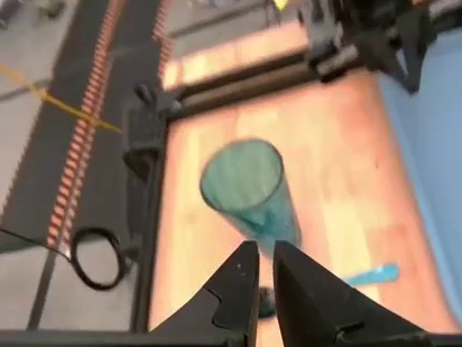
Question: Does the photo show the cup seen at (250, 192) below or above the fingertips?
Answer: above

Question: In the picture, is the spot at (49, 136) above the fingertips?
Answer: yes

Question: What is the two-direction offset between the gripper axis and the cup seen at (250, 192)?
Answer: right 0.3 in / down 3.1 in

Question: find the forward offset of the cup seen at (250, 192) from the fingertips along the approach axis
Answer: ~11.5 in

